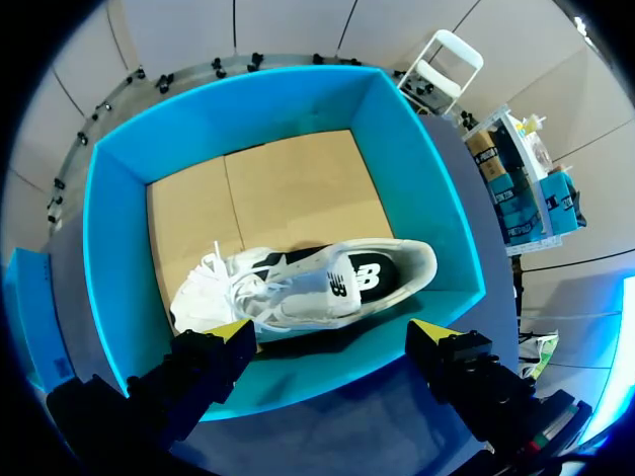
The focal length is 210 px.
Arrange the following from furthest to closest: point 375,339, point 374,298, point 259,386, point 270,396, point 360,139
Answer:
point 360,139
point 374,298
point 375,339
point 259,386
point 270,396

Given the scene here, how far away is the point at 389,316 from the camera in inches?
8.80

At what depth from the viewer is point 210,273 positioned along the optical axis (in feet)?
0.600

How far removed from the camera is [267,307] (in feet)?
0.587

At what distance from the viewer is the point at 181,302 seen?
189 mm

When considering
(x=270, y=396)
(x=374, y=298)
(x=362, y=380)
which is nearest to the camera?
(x=270, y=396)

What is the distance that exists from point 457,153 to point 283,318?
0.493 meters

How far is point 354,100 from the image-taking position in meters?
0.261

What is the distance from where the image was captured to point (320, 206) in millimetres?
299

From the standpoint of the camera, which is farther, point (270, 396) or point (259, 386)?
point (259, 386)

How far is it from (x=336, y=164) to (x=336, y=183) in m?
0.033

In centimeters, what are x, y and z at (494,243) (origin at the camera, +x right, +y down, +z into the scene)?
(39.8, 0.9, 36.0)

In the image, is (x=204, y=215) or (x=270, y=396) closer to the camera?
(x=270, y=396)

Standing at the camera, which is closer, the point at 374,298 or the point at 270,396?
the point at 270,396

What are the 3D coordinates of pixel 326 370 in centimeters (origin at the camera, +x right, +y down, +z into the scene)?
(0.6, 10.6, 14.8)

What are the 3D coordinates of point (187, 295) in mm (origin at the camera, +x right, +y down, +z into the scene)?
(-138, 58, 189)

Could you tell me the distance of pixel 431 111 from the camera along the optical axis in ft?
4.879

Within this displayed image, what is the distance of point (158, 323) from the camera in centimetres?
20.4

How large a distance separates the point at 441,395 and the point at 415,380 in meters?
0.299

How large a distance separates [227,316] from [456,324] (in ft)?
1.195

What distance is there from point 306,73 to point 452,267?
278 millimetres

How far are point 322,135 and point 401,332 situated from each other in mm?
304

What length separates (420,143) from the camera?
199 mm
